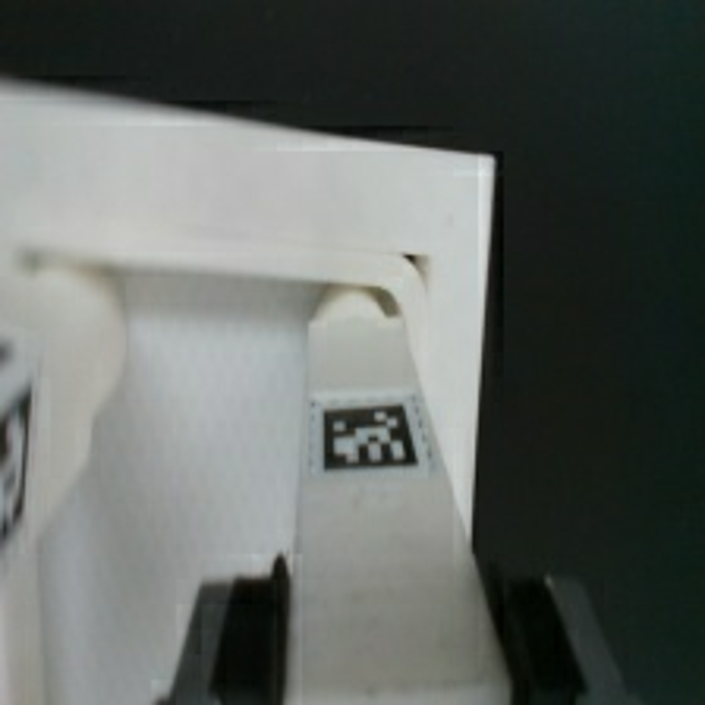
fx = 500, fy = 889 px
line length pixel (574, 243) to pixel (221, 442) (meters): 0.152
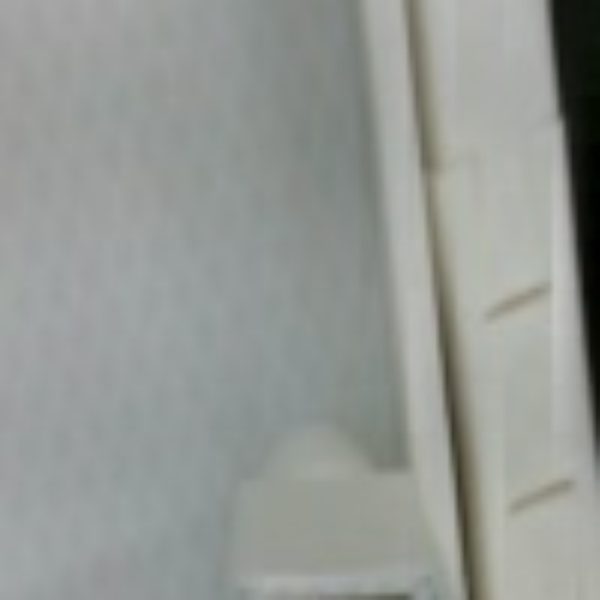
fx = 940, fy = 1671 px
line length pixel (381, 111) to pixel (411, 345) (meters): 0.023
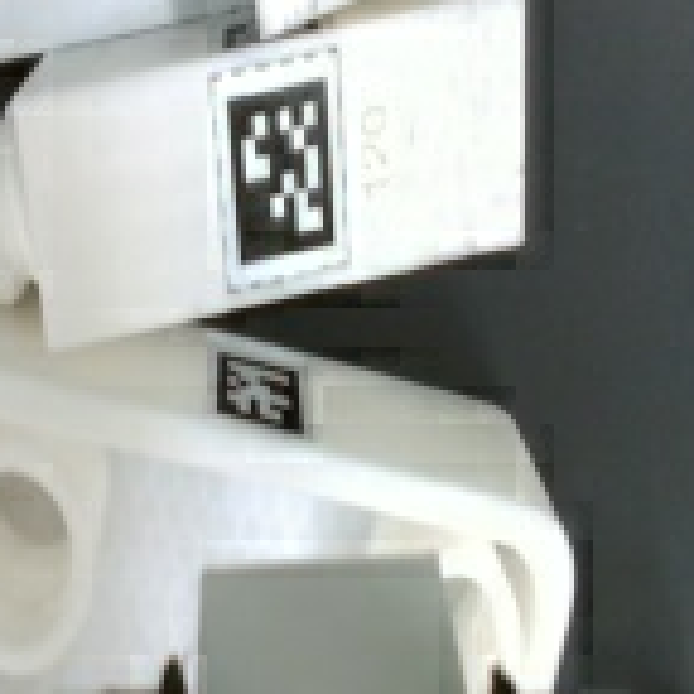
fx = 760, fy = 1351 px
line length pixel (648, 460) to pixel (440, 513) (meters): 0.073
